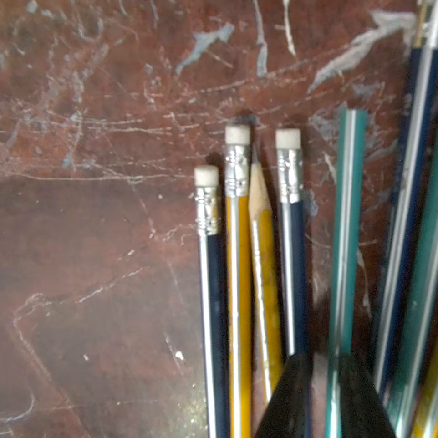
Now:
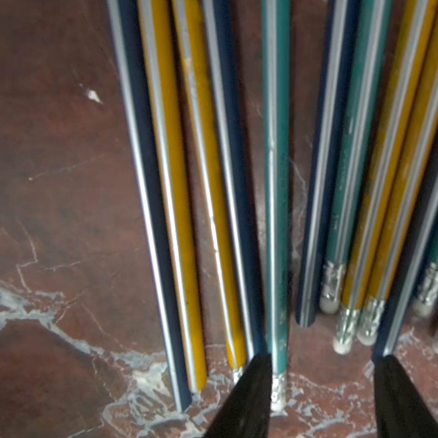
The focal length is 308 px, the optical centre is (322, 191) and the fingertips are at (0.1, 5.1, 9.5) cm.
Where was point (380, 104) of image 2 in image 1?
[425, 374]
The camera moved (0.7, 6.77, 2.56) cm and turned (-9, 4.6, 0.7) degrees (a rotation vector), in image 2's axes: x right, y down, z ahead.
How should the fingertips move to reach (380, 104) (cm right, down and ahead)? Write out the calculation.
Match in image 1: (425, 374)
Lens distortion: small, but non-square pixels can throw off triangulation
Depth ~ 8.6 cm
Right of the camera = (x - centre x) * depth / focal length = (380 - 322) * 8.6 / 308 = 1.6 cm
Down from the camera = (y - centre y) * depth / focal length = (104 - 191) * 8.6 / 308 = -2.4 cm
From the fingertips = (right, down, depth) - fingertips = (1.6, -2.4, 8.6) - (0.1, 5.1, 9.5) = (1.5, -7.5, -0.9) cm
Is that point where the fingertips would close? no
